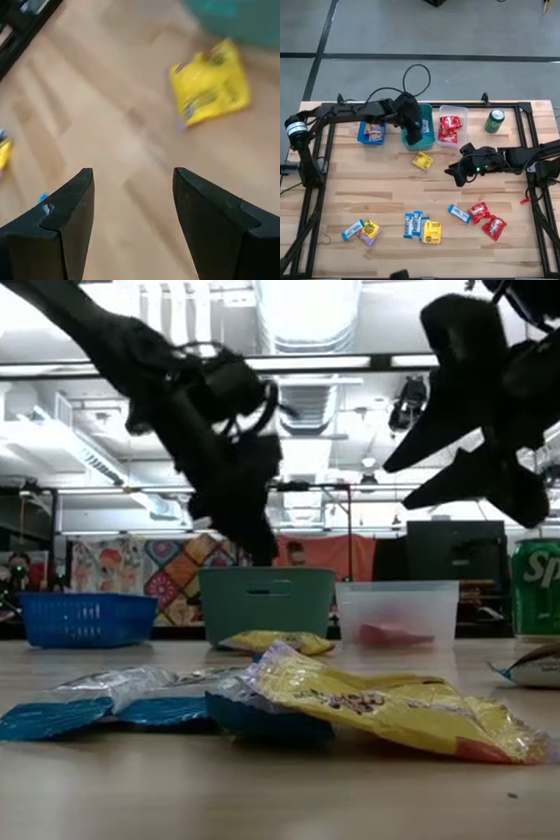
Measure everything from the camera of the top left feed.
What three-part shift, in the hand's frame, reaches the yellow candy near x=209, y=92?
7.3 centimetres right / 1.4 centimetres up / 13.1 centimetres forward.
